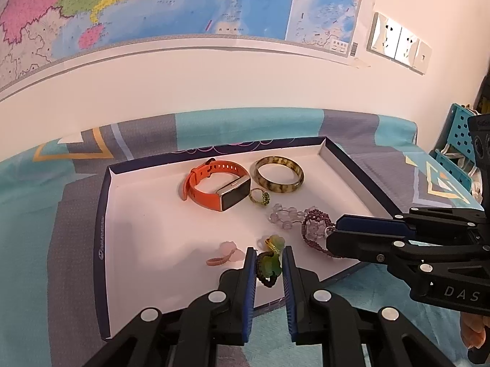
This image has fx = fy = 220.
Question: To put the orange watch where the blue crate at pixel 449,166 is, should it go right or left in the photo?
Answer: right

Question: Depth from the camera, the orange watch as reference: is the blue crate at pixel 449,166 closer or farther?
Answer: farther

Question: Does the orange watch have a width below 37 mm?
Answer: no

